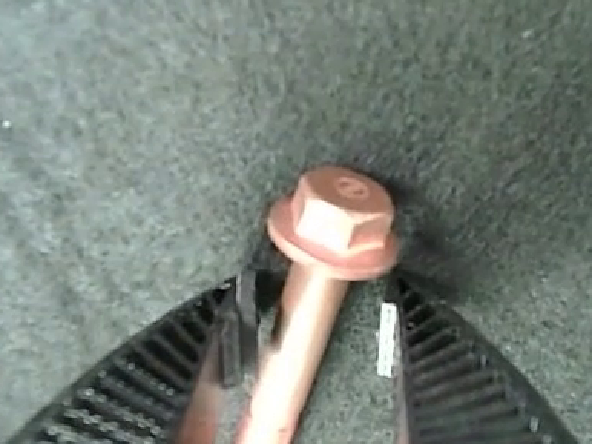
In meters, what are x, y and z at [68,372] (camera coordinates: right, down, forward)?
(-0.055, 0.036, 0.173)

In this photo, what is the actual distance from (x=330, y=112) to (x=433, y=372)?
2.03 inches

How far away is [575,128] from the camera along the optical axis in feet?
0.399

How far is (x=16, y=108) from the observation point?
0.453 feet

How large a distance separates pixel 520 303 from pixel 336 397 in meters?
0.049

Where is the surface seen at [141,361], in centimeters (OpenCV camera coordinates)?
(-2.2, 2.0, 10.3)

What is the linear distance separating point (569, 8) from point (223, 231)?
0.259 feet

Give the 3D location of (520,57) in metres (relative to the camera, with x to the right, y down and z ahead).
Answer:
(0.038, -0.028, 0.117)

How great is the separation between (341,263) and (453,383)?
33 mm

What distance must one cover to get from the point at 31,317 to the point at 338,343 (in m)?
0.071

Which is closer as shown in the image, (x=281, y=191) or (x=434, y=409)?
(x=434, y=409)

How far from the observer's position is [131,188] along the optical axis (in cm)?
14.5

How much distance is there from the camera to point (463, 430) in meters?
0.091

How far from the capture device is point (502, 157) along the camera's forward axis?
0.126 meters

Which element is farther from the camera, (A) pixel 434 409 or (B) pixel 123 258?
(B) pixel 123 258

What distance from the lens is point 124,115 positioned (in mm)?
136

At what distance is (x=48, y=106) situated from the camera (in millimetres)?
137

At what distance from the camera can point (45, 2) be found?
0.414ft

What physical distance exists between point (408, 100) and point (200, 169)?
4.4 cm

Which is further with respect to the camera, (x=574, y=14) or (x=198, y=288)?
(x=198, y=288)

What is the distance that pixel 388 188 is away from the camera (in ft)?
0.436
